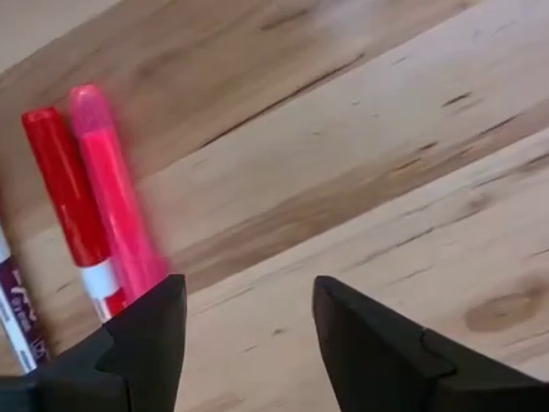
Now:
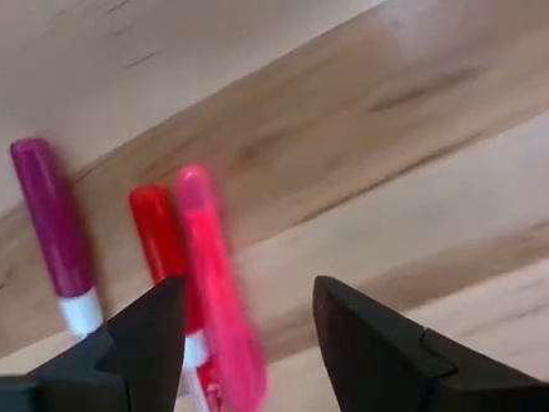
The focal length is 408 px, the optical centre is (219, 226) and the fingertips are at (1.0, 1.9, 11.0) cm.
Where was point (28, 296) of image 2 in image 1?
out of view
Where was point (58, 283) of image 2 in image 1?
out of view
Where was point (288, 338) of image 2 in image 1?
[201, 269]
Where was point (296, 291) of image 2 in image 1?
[205, 219]
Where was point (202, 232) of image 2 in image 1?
[103, 159]
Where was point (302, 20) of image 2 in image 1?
out of view
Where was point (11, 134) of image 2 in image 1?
out of view
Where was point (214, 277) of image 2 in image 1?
[120, 207]
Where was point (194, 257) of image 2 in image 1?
[98, 186]
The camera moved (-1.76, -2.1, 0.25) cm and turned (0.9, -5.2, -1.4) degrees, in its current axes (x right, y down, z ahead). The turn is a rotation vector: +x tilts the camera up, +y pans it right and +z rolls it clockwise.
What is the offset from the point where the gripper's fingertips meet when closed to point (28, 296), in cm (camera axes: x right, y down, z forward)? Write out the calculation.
Match in image 1: out of view, so can't triangulate
Estimated depth ~ 13.4 cm
Right of the camera = (x - centre x) * depth / focal length = (28 - 219) * 13.4 / 408 = -6.3 cm
Down from the camera = (y - centre y) * depth / focal length = (296 - 226) * 13.4 / 408 = 2.3 cm
From the fingertips = (right, down, depth) - fingertips = (-6.3, 2.3, 13.4) - (1.0, 1.9, 11.0) = (-7.3, 0.4, 2.4) cm
If I closed now, would that point be between the fingertips? no
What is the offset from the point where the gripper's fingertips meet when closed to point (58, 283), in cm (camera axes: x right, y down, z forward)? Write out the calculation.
Match in image 1: out of view, so can't triangulate
Estimated depth ~ 12.4 cm
Right of the camera = (x - centre x) * depth / focal length = (58 - 219) * 12.4 / 408 = -4.9 cm
Down from the camera = (y - centre y) * depth / focal length = (283 - 226) * 12.4 / 408 = 1.7 cm
From the fingertips = (right, down, depth) - fingertips = (-4.9, 1.7, 12.4) - (1.0, 1.9, 11.0) = (-5.9, -0.2, 1.4) cm
If I closed now, would that point be between the fingertips? no
